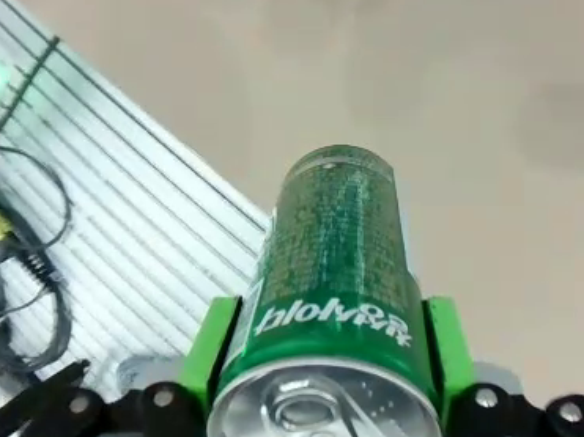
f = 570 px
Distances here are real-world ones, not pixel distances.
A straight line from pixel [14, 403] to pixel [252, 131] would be 433 mm long.
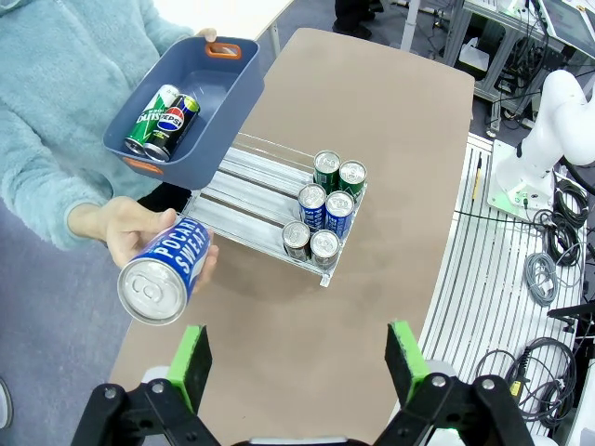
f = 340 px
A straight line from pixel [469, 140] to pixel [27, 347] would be 2526 mm long.
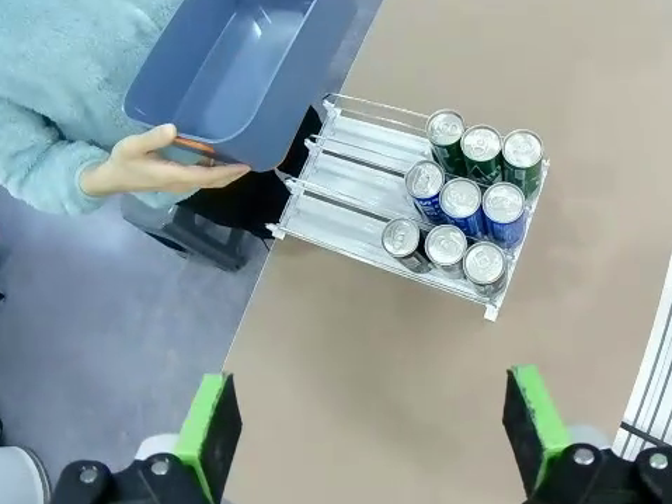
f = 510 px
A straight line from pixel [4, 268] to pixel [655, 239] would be 2913 mm long.
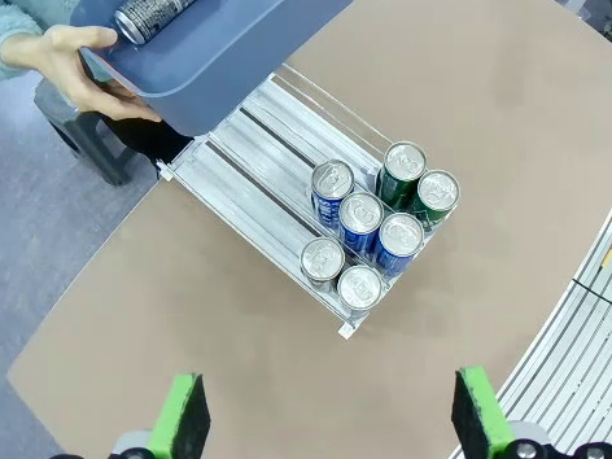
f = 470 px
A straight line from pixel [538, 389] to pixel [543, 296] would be 210 mm long.
